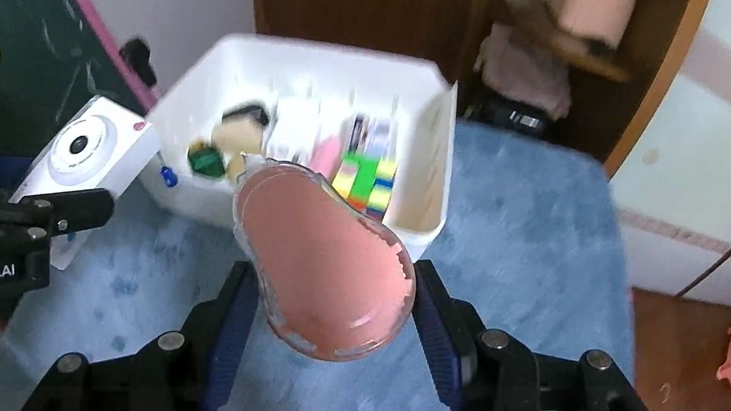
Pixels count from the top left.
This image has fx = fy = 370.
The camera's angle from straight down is 36°.
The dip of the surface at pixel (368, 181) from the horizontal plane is 2°.
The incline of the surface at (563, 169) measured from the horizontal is 0°.
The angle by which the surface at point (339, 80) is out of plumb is 4°.
